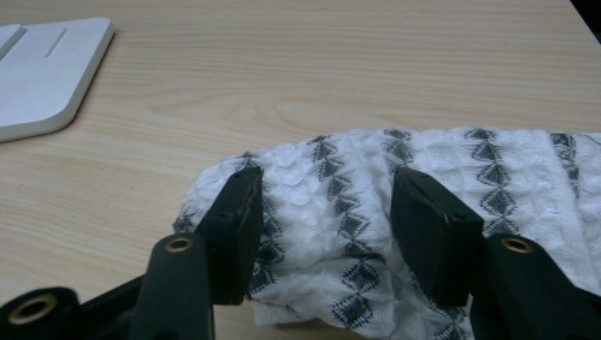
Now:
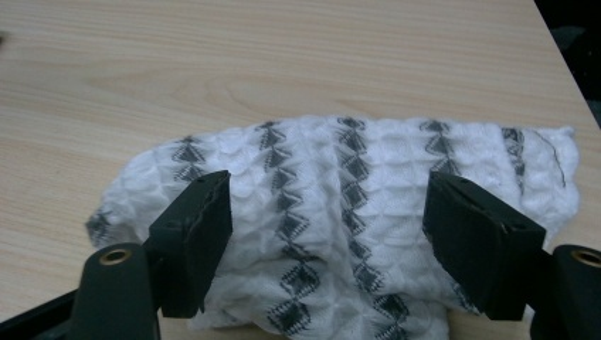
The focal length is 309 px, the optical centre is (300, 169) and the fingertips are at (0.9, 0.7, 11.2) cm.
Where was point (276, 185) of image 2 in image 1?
[332, 192]
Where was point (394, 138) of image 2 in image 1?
[440, 146]
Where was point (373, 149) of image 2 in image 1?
[420, 158]
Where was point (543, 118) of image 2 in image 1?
[598, 124]
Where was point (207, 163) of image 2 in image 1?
[267, 175]
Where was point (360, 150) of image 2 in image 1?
[407, 159]
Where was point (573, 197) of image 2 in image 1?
out of view
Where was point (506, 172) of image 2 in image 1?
[559, 176]
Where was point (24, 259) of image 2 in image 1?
[110, 263]
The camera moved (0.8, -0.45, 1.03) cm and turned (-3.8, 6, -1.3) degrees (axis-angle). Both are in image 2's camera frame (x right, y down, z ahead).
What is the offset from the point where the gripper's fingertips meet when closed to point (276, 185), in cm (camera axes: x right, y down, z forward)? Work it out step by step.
In image 1: (332, 192)
Lens distortion: small
With the camera's turn undone = (332, 192) rotated by (3.8, -6, 1.3) degrees = (299, 172)
Parallax in x = 299 - 276 = 23 px
Pixels from centre = 299 - 300 = -1 px
Depth = (focal length × move right - pixels from centre × move ahead) / parallax = (309 × 0.8 - (-1) × 1.03) / 23 = (247.2 - (-1.03)) / 23 = 248.23 / 23 = 10.8 cm
Right of the camera = (x - centre x) × depth / focal length = (276 - 300) × 10.8 / 309 = -0.8 cm
Down from the camera = (y - centre y) × depth / focal length = (185 - 169) × 10.8 / 309 = 0.6 cm
From the fingertips = (right, down, depth) - fingertips = (-0.8, 0.6, 10.8) - (0.9, 0.7, 11.2) = (-1.7, -0.1, -0.4) cm
Would closing now pinch that exact spot? yes
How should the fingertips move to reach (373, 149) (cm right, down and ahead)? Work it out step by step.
In image 1: (420, 158)
Lens distortion: small, but the shift is too small to rely on once the turn is undone
Estimated depth ≈ 12.0 cm
Right of the camera = (x - centre x) × depth / focal length = (373 - 300) × 12.0 / 309 = 2.8 cm
Down from the camera = (y - centre y) × depth / focal length = (149 - 169) × 12.0 / 309 = -0.8 cm
From the fingertips = (right, down, depth) - fingertips = (2.8, -0.8, 12.0) - (0.9, 0.7, 11.2) = (1.9, -1.5, 0.8) cm
Would closing now pinch that exact spot? maybe
